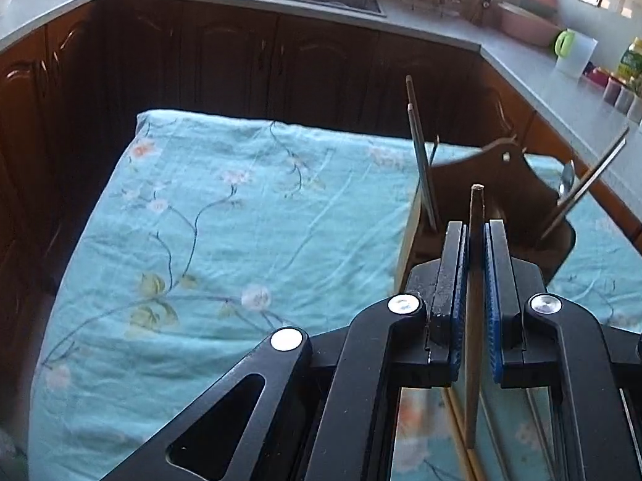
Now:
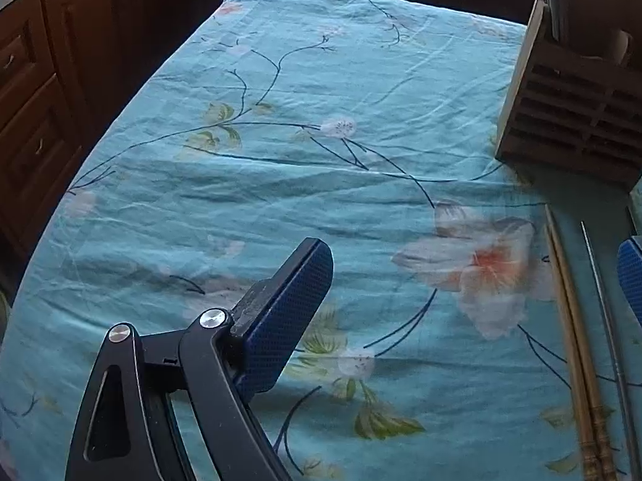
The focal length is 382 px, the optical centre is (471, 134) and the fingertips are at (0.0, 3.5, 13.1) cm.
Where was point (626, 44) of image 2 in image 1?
[502, 220]
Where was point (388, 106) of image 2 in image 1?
[296, 271]
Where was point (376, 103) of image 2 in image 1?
[285, 268]
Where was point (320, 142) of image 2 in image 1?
[244, 316]
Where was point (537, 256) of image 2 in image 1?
[434, 403]
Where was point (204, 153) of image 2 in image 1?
[149, 330]
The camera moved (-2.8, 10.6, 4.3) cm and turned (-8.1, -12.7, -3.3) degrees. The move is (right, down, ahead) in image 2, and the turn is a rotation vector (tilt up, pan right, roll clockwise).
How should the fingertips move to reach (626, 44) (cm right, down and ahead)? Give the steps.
Match in image 1: (502, 220)
Lens distortion: too large to triangulate
Estimated depth ≈ 26.5 cm
Right of the camera ≈ 11.7 cm
Down from the camera ≈ -6.8 cm
From the fingertips = (right, down, depth) - fingertips = (11.7, -6.8, 26.5) - (0.0, 3.5, 13.1) = (11.7, -10.3, 13.4) cm
Between the fingers? no
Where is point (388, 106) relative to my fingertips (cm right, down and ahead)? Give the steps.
Match in image 1: (296, 271)
Lens distortion: too large to triangulate
Estimated depth ≈ 34.8 cm
Right of the camera = (x - centre x) × depth / focal length = (388 - 471) × 34.8 / 382 = -7.6 cm
Down from the camera = (y - centre y) × depth / focal length = (106 - 134) × 34.8 / 382 = -2.6 cm
From the fingertips = (right, down, depth) - fingertips = (-7.6, -2.6, 34.8) - (0.0, 3.5, 13.1) = (-7.6, -6.1, 21.7) cm
Between the fingers? no
